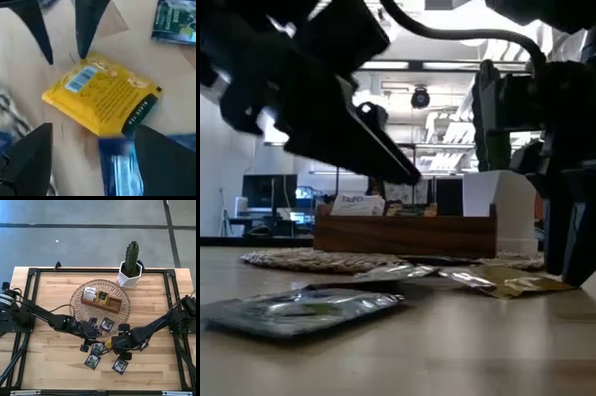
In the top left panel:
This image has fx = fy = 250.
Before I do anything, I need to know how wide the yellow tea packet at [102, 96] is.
roughly 69 millimeters
